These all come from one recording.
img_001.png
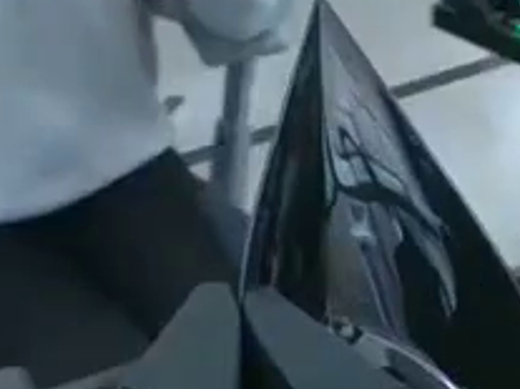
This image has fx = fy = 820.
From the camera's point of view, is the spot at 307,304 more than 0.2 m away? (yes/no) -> no
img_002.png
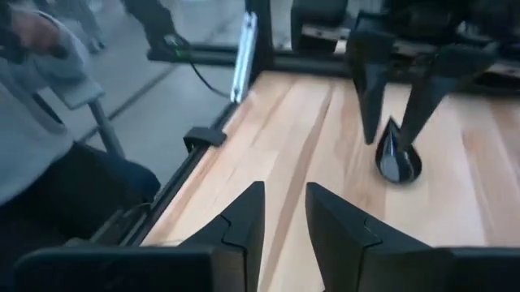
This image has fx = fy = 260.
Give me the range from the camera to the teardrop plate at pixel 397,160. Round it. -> 0.31 m
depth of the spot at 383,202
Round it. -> 0.29 m
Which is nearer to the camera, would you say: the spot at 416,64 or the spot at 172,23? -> the spot at 416,64
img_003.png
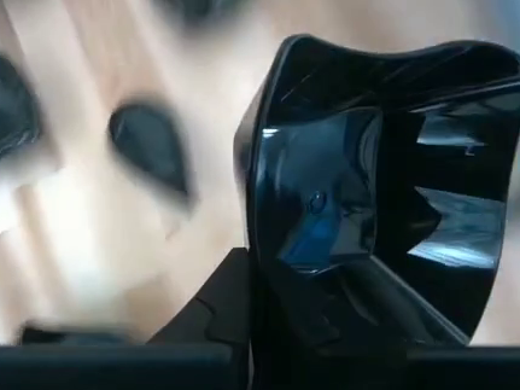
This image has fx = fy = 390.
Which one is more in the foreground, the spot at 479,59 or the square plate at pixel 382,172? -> the spot at 479,59
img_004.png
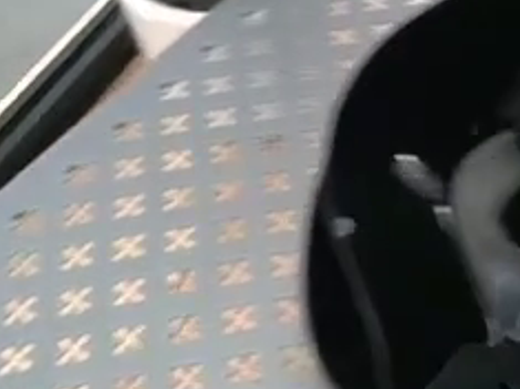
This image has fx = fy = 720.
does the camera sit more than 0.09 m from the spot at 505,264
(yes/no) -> yes
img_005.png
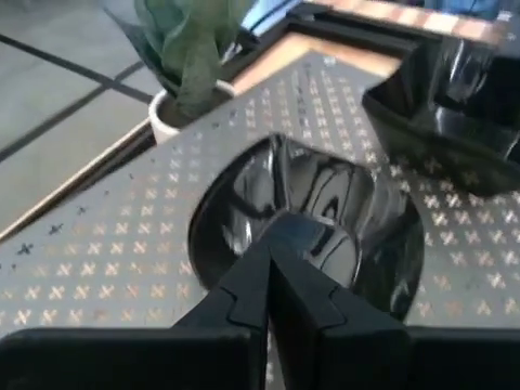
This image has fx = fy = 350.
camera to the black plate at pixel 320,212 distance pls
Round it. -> 0.17 m
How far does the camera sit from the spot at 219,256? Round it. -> 0.15 m
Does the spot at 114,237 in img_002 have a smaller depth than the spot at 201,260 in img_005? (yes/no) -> no
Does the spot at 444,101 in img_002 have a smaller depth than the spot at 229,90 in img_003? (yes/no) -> no
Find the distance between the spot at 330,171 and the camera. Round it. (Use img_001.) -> 0.13 m
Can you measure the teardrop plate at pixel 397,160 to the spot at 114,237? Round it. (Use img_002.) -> 0.32 m
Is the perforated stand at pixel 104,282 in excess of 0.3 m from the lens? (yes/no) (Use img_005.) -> no
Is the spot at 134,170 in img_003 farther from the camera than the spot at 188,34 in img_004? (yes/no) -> yes
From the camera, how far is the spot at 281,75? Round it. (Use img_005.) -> 0.26 m
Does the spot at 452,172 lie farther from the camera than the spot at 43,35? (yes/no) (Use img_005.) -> no
